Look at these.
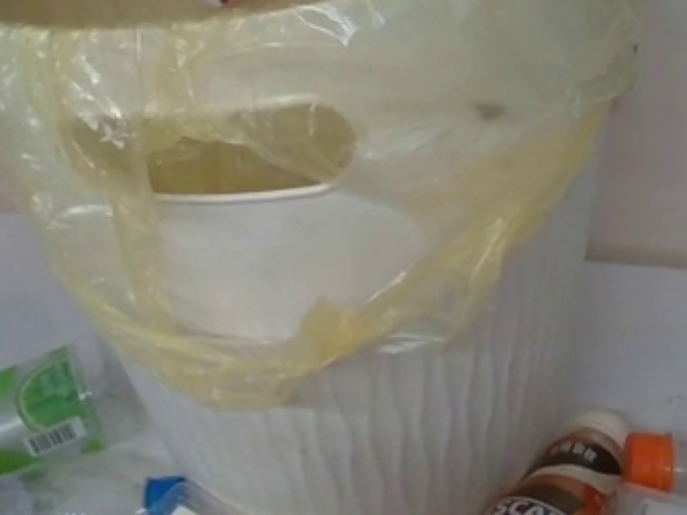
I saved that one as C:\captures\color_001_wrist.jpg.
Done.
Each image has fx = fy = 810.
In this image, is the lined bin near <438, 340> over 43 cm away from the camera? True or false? False.
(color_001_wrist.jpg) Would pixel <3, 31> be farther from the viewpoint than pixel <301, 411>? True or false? False.
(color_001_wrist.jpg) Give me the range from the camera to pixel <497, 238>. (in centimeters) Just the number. 24.3
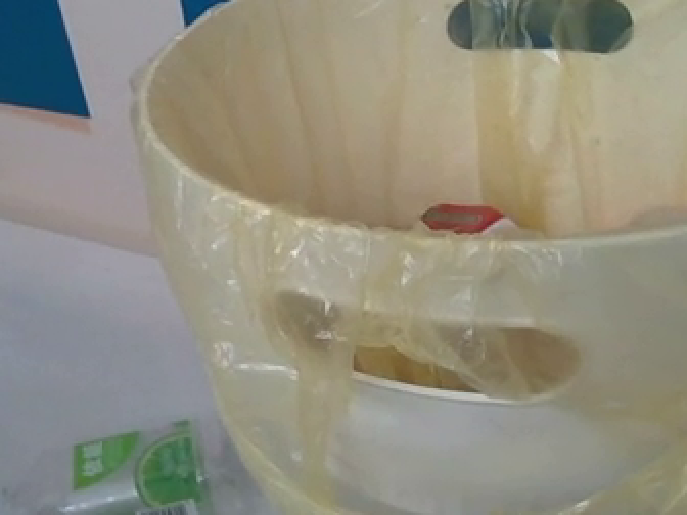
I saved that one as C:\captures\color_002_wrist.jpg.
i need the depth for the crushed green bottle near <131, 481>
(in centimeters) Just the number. 44.9
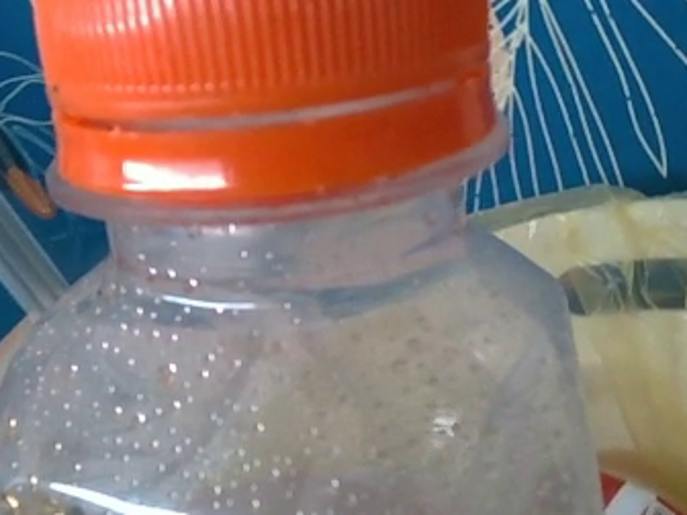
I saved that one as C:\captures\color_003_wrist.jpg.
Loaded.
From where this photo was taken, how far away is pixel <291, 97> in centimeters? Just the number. 6.4
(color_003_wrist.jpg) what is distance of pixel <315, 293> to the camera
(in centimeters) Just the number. 7.5
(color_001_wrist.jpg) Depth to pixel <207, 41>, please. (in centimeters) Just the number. 20.2
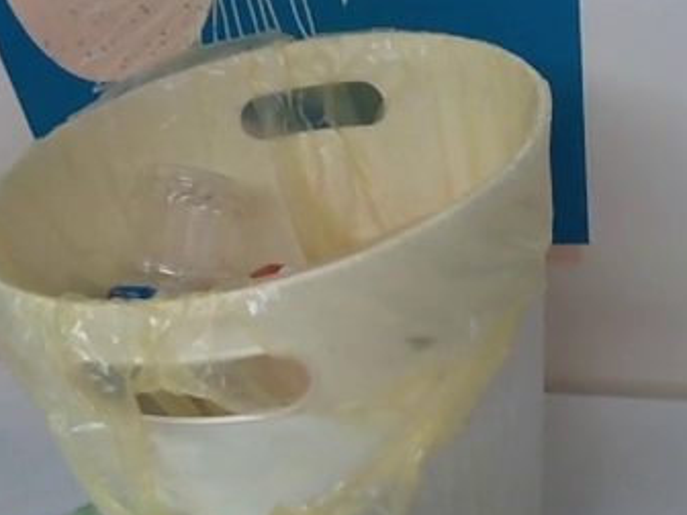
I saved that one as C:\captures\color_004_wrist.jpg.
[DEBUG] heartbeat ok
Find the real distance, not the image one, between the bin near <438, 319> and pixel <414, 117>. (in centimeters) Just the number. 20.5
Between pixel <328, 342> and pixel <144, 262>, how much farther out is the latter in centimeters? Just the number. 17.6
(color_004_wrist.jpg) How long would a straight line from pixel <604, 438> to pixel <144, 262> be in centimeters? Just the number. 34.0
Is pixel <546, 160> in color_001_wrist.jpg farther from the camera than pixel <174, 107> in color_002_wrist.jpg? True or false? False.
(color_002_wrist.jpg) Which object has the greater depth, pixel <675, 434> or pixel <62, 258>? pixel <62, 258>
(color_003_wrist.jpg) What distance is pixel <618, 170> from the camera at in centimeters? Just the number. 37.8
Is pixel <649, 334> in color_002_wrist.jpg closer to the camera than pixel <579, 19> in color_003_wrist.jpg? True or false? True.
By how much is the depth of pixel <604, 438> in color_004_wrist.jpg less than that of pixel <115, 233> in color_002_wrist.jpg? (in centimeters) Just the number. 18.7
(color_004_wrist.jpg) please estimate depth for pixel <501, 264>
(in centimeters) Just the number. 29.4
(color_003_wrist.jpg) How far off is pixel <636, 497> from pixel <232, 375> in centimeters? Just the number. 33.0
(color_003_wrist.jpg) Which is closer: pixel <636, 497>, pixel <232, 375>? pixel <232, 375>
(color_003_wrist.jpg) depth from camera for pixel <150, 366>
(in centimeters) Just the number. 7.3
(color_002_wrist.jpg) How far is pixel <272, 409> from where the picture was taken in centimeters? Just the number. 25.2
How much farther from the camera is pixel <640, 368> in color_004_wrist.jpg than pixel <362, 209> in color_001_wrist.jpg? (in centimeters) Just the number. 35.3
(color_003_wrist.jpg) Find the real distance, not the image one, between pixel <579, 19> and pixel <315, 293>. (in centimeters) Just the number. 29.7
